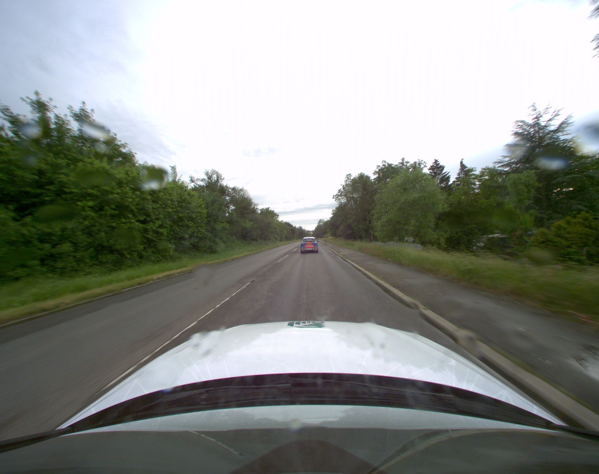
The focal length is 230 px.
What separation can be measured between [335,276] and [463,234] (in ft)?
40.3

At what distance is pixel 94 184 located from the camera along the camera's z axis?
40.1ft

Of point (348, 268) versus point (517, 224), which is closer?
point (348, 268)

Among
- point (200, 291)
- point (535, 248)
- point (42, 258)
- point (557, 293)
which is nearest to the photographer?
point (557, 293)

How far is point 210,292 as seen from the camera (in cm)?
659

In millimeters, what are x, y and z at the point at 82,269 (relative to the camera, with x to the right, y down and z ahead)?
(-9938, 1480, 10511)

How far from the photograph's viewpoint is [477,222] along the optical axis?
52.6 ft

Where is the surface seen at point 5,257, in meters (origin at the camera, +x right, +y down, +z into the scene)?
(-10.56, 0.72, 8.28)

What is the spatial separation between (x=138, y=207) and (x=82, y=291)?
24.7 ft

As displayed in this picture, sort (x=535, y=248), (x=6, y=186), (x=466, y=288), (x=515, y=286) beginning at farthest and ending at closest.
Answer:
(x=535, y=248)
(x=6, y=186)
(x=466, y=288)
(x=515, y=286)

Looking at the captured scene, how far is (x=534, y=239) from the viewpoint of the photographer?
52.4ft

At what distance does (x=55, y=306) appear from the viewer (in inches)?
232

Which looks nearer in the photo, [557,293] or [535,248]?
[557,293]

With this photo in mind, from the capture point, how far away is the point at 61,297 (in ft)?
23.1

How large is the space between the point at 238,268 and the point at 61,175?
10.7 meters

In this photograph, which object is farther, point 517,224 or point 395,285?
point 517,224

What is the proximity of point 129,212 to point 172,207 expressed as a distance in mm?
4403

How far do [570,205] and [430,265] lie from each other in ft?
63.8

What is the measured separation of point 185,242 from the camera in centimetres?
1833

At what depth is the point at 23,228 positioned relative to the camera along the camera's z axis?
28.9 feet

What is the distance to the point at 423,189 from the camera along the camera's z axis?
54.5 feet

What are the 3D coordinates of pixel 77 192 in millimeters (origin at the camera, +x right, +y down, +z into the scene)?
(-11421, -2255, 11789)

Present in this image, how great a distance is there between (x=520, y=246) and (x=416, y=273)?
50.4 feet
